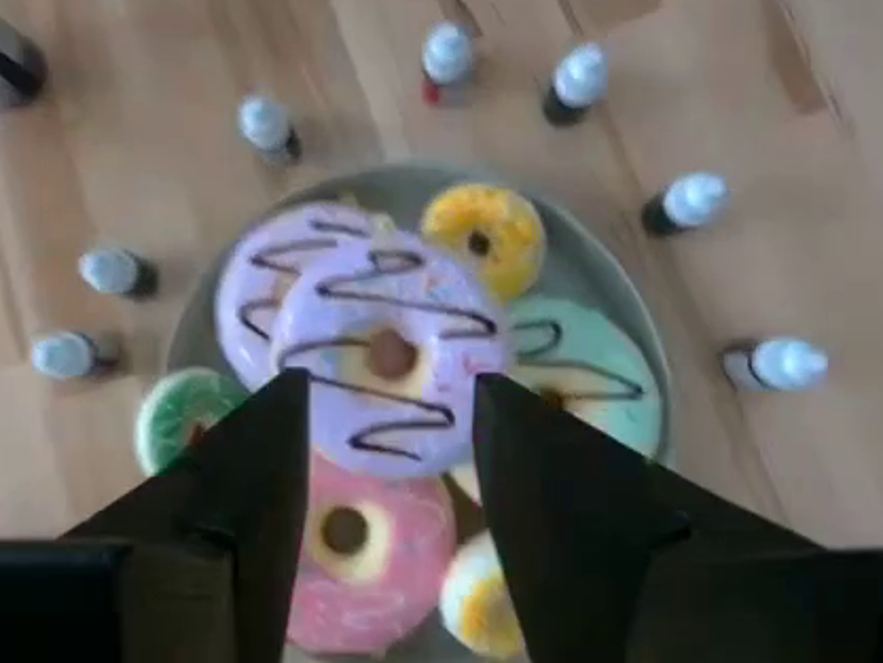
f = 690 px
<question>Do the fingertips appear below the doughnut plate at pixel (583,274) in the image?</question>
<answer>Yes.</answer>
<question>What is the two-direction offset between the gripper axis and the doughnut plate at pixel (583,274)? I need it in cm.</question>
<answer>8.1 cm to the right, then 2.9 cm down.</answer>
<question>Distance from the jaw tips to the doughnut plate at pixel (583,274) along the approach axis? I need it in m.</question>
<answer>Roughly 0.152 m.</answer>
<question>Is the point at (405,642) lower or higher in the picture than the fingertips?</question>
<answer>Lower.</answer>
